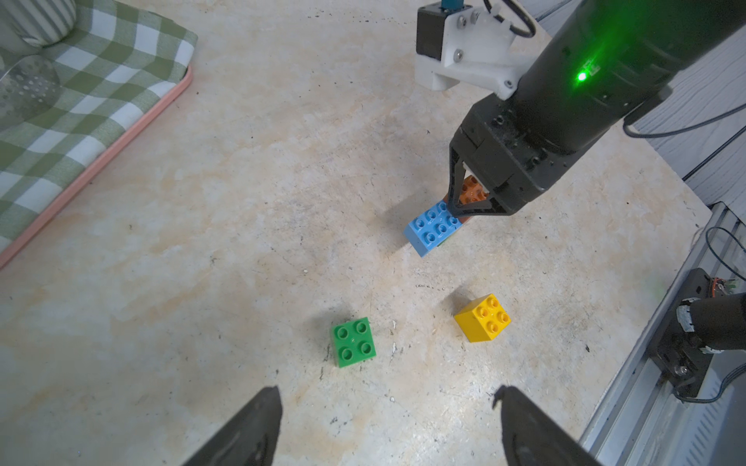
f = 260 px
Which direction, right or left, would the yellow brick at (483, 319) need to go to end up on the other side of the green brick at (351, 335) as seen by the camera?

left

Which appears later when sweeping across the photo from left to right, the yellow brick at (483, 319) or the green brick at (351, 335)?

the yellow brick

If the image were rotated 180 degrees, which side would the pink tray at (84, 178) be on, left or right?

right

